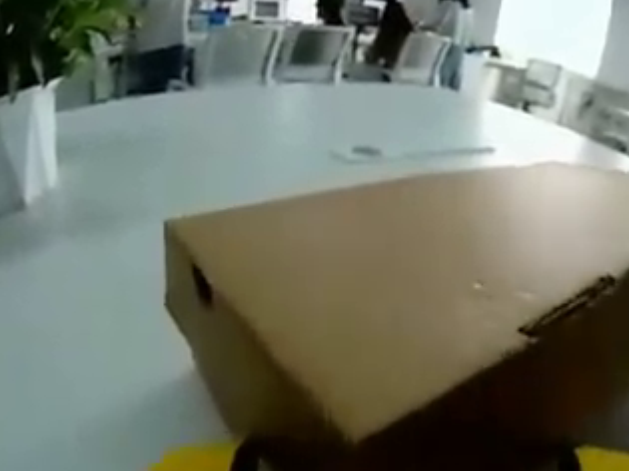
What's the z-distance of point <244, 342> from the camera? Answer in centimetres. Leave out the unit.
12.0
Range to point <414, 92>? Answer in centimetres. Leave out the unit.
109.1
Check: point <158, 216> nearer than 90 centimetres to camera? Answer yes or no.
yes
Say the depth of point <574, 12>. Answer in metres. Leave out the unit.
3.697
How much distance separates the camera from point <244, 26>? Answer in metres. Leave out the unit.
1.992
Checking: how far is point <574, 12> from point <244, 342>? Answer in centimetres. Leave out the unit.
529.9
